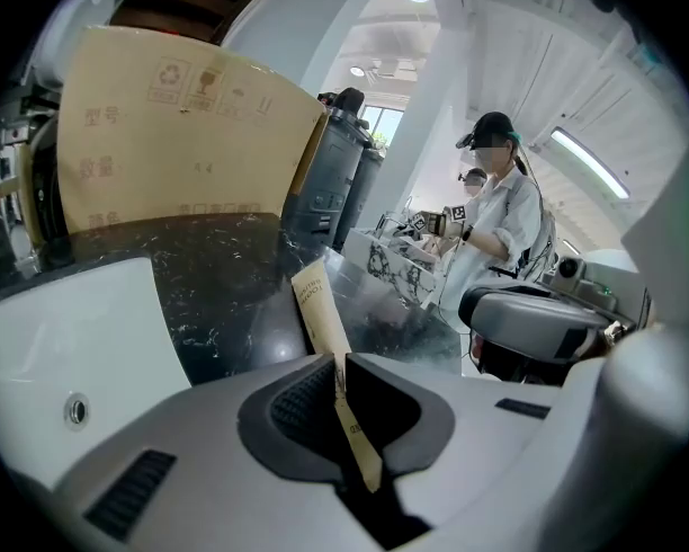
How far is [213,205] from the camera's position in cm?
28.5

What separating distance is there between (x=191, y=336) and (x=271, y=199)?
0.405 metres

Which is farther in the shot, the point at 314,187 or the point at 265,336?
the point at 314,187

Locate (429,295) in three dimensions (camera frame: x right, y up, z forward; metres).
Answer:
(0.356, -0.084, 0.667)

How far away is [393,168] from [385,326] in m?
1.197

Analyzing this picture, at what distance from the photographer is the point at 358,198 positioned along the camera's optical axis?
54.50 inches

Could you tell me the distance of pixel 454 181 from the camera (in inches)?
135.50

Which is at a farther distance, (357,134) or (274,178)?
(357,134)

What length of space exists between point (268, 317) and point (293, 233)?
0.755 feet

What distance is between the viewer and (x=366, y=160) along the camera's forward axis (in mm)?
1200

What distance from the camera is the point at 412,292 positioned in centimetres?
69.3

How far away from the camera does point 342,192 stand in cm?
105.9

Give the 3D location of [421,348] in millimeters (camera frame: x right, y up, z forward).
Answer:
(96, -91, 192)

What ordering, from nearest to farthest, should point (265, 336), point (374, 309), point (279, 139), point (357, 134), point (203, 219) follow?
point (265, 336) → point (374, 309) → point (203, 219) → point (279, 139) → point (357, 134)

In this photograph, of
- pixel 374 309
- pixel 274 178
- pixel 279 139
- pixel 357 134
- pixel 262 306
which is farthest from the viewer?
pixel 357 134

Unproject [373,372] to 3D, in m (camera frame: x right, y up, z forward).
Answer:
(0.015, -0.049, 0.080)

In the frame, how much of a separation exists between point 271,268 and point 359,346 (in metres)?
0.148

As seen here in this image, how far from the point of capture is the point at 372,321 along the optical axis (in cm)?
20.4

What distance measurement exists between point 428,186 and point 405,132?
362.0 cm

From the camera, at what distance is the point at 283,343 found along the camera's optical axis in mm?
136

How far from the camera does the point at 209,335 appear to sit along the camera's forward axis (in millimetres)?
111

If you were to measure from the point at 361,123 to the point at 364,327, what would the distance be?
39.56 inches

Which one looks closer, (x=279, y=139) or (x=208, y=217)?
(x=208, y=217)
